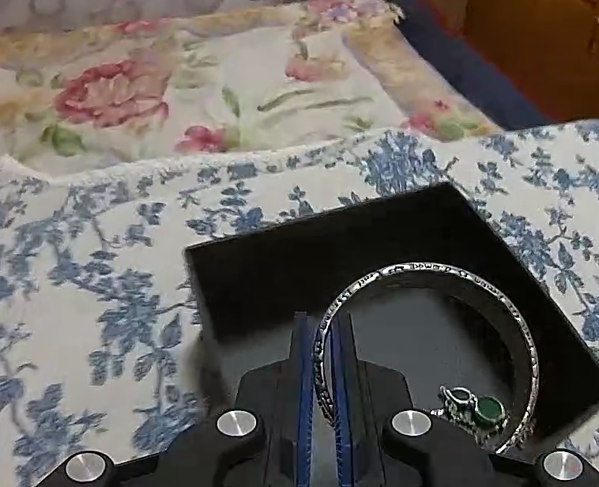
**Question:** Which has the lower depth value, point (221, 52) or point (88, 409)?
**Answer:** Point (88, 409) is closest.

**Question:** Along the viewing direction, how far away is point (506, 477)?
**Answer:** Looks like 7.1 cm.

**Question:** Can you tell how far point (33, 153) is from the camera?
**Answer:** 77.2 cm from the camera.

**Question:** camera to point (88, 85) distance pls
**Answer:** Somewhere near 95.8 cm.

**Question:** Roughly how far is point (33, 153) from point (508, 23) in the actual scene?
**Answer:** About 156.7 cm apart.

